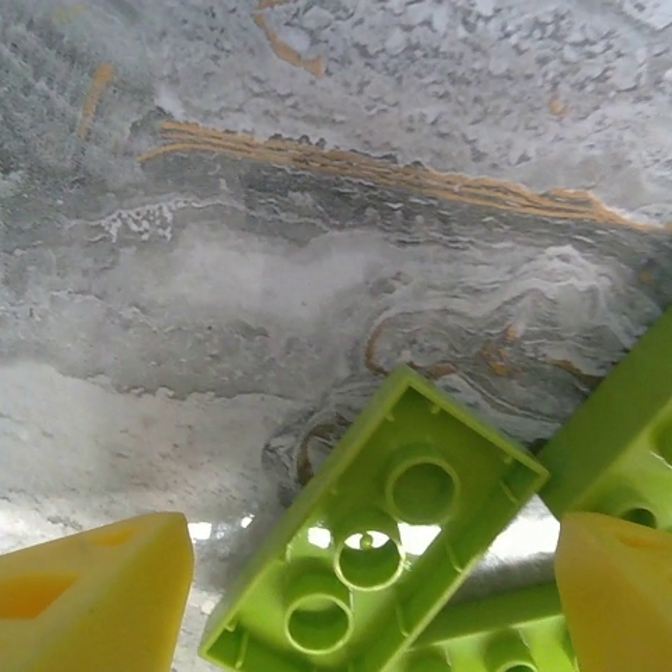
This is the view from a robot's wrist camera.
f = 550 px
Vertically, in the tool's frame, how far is it from the tool tip's line to the lime green brick near (381,478)? Tell me briefly.
Target offset 0.5 cm up.

How much farther forward along the gripper's axis is the lime green brick near (381,478) than the fingertips? Tell me briefly.
Something like 1.0 cm.

